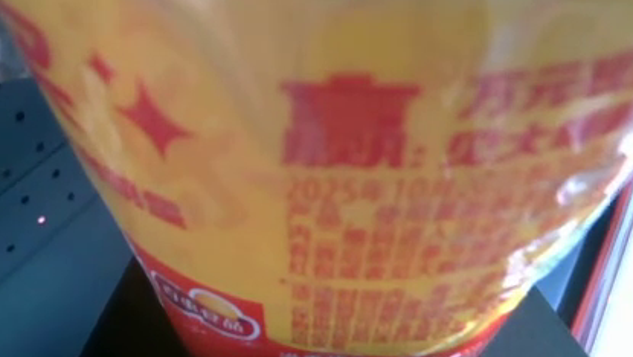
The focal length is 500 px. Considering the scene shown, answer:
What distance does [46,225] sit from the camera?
31.5 cm

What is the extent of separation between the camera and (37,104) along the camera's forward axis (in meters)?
0.28

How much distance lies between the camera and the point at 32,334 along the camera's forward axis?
0.34 metres

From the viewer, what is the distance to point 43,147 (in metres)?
0.29

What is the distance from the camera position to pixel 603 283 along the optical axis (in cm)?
32.1

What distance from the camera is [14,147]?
274mm

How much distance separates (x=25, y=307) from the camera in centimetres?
32.2
